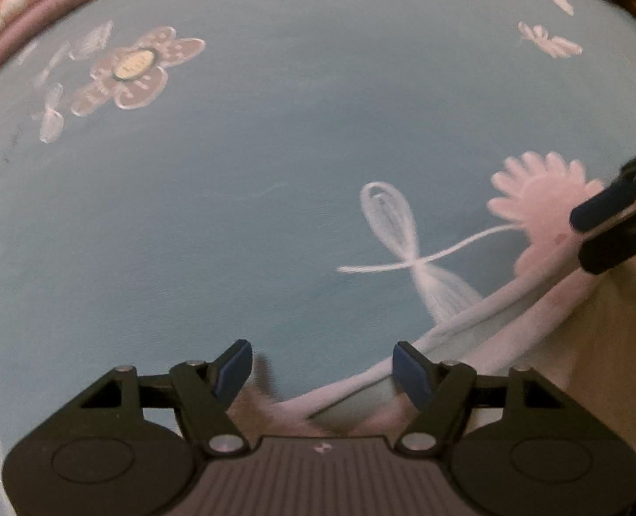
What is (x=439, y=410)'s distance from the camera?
0.235ft

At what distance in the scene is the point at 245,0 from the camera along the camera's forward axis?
339 mm

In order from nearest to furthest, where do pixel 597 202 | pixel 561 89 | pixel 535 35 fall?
pixel 597 202, pixel 561 89, pixel 535 35

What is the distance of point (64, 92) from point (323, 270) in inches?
17.25

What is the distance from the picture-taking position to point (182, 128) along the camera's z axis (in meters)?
0.257

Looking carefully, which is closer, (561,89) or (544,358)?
(544,358)

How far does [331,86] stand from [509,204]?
17.9cm

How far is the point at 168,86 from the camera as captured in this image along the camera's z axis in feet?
0.922

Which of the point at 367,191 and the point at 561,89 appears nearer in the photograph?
the point at 367,191

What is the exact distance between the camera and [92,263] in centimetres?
21.9

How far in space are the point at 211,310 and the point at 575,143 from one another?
1.179 feet

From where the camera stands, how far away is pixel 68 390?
185 millimetres

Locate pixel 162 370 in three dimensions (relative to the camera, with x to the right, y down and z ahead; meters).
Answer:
(-0.103, 0.074, 0.190)

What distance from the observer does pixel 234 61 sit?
0.935 ft

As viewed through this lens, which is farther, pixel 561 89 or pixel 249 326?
pixel 561 89

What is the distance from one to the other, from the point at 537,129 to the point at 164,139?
1.124ft

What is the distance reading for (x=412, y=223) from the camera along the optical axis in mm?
216

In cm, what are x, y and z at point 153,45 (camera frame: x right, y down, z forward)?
(-21.1, -27.5, 31.7)

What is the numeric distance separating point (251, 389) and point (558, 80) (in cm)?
44.7

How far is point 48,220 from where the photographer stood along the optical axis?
237 mm

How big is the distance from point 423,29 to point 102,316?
1.398 feet

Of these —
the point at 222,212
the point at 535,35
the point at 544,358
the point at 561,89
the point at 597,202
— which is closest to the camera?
the point at 597,202

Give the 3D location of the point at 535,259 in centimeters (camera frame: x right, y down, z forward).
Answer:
(15.6, -0.1, 20.0)
